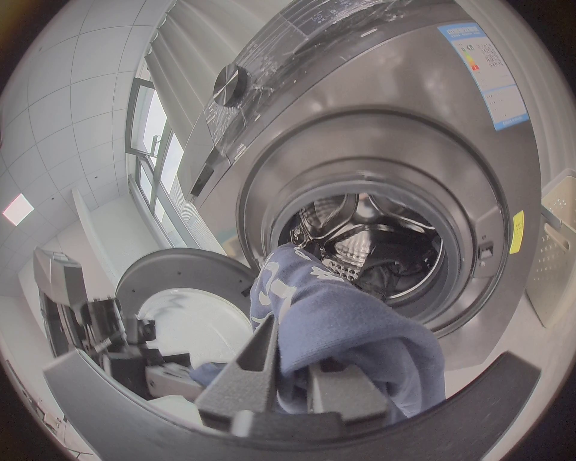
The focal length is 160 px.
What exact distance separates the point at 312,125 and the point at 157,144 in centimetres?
252.6

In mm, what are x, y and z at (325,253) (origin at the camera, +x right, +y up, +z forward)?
(149, -93, 615)

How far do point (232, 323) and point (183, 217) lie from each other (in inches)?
100.84

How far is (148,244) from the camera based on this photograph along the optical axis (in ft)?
8.977

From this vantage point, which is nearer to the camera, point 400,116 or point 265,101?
point 400,116

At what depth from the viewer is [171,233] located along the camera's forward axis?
2.806 meters

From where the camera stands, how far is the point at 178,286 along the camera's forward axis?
26.7 centimetres

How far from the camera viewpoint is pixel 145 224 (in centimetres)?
275.7

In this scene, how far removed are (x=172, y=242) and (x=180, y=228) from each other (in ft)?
3.678

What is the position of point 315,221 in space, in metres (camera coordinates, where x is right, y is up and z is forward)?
(0.102, 0.032, 0.584)

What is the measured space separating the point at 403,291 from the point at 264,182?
1.203ft

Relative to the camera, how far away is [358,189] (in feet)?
0.521

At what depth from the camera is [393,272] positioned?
0.333 metres

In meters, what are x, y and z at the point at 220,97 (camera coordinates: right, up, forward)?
(-0.087, 0.171, 0.153)

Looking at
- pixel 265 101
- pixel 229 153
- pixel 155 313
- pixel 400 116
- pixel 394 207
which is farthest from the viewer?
pixel 394 207

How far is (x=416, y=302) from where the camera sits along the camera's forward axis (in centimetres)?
22.9

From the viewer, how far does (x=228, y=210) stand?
0.954 feet

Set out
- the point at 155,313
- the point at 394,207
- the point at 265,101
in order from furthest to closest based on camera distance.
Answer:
the point at 394,207 > the point at 155,313 > the point at 265,101

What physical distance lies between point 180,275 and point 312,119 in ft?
1.125

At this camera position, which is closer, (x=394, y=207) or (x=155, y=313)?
(x=155, y=313)

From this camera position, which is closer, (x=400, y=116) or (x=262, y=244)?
(x=400, y=116)

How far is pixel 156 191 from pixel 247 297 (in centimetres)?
287.9

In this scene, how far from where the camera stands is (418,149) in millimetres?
111
